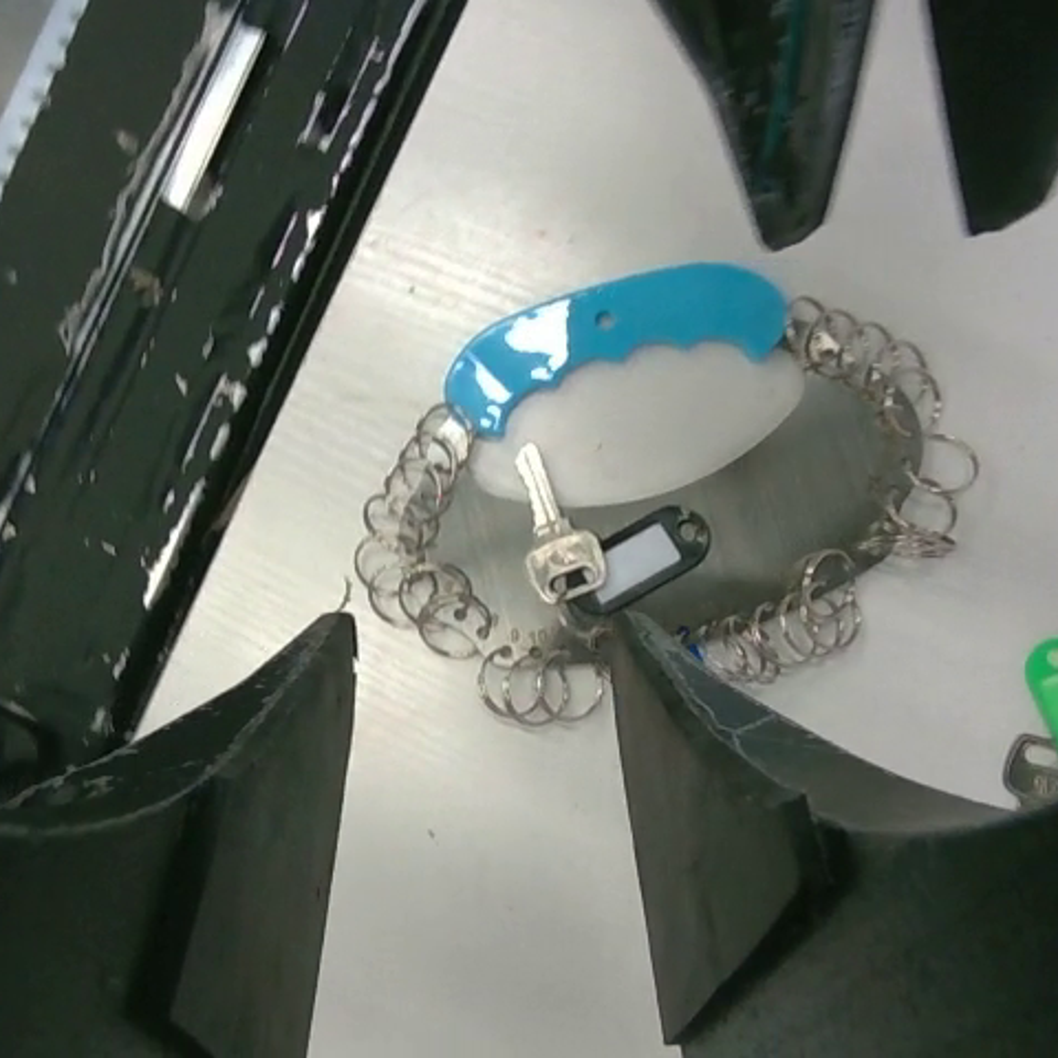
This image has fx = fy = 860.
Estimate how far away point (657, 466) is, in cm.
28.5
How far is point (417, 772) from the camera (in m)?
0.28
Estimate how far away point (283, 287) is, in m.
0.30
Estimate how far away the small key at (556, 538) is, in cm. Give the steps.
Physical span ≈ 5.2 cm
Endpoints: (526, 446), (576, 595)
Span in pixels = √((576 - 526)² + (595 - 446)²) = 157 px
Distance = focal length · physical span / span in pixels = 860 · 5.2 / 157 = 28.5 cm
